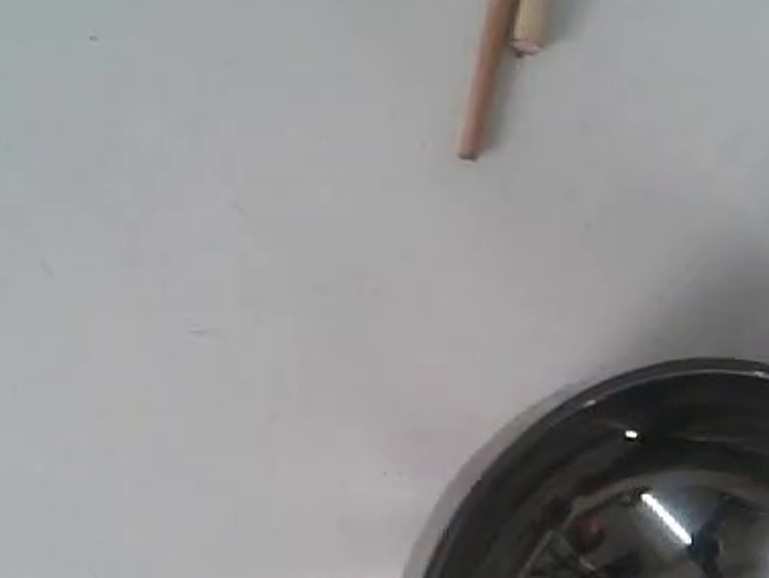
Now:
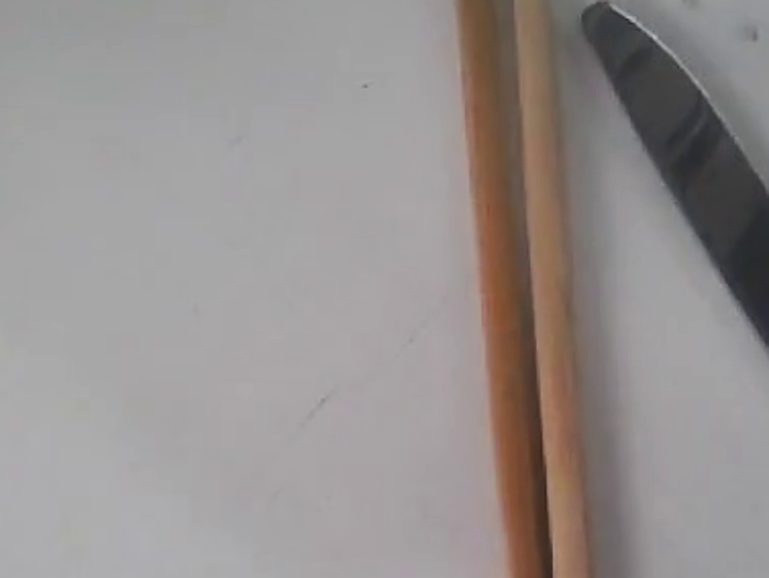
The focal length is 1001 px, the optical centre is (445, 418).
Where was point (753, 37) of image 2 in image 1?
out of view
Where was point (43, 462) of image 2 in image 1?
out of view
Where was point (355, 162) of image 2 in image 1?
out of view
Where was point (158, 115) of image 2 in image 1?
out of view
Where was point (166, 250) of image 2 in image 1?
out of view
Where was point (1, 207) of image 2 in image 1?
out of view
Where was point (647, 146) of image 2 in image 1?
out of view
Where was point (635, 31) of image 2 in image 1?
out of view
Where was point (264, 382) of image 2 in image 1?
out of view
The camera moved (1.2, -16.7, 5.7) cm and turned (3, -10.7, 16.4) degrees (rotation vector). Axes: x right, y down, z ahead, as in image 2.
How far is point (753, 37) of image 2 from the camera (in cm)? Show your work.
In image 1: out of view, so can't triangulate
Depth by eye ≈ 20.4 cm
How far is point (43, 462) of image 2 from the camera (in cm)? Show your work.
In image 1: out of view, so can't triangulate
Depth by eye ≈ 18.8 cm
